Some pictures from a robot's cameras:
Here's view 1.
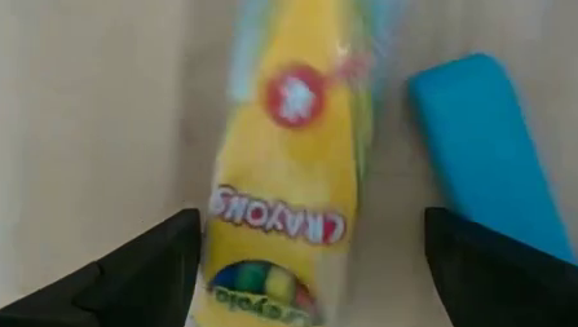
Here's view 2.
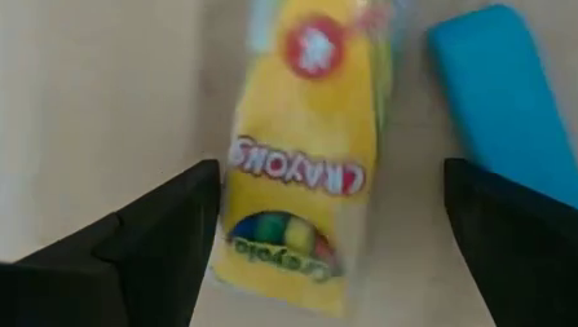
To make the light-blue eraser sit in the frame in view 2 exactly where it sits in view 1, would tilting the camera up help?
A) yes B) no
A) yes
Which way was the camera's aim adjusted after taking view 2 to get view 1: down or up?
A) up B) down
A) up
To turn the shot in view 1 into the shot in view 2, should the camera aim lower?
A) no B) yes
B) yes
